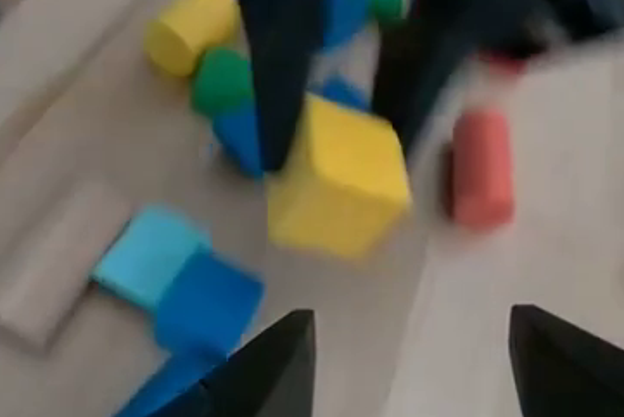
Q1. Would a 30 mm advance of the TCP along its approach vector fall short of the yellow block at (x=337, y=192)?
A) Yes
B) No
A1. A

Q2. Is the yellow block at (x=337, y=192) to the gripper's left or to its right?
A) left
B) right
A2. A

